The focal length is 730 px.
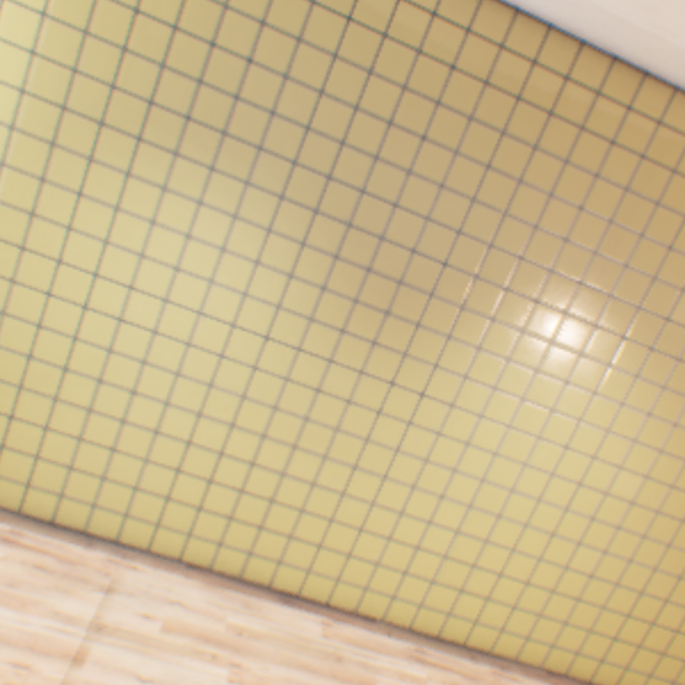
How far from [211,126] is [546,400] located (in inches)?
116

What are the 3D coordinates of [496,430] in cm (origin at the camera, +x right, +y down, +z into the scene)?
(114, 64, 525)

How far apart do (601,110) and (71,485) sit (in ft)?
14.5

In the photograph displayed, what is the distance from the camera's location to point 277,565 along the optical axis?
5576 millimetres

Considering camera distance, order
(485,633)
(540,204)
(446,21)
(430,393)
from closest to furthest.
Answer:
1. (446,21)
2. (540,204)
3. (430,393)
4. (485,633)

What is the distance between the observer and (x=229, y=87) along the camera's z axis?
454 cm

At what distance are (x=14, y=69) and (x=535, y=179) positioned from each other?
10.7ft

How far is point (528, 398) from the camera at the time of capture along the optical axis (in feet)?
17.0

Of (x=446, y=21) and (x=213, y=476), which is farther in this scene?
(x=213, y=476)

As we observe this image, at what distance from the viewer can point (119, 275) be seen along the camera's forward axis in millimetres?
4897

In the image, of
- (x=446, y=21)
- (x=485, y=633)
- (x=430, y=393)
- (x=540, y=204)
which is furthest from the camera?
(x=485, y=633)

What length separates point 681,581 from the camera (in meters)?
5.66

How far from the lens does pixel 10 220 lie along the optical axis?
479 cm

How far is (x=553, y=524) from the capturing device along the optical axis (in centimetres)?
549

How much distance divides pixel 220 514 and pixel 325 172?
2.58 metres

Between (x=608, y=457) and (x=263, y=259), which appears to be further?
(x=608, y=457)

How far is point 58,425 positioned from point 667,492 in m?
4.47

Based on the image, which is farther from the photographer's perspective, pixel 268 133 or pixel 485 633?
pixel 485 633

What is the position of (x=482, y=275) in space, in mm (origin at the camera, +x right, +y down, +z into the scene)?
(971, -460, 4890)

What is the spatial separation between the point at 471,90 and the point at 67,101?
2469mm

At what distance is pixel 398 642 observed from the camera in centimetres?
556

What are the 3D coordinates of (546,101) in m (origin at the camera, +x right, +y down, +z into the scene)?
(1.32, -1.54, 4.54)

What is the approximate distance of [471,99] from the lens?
4541 millimetres
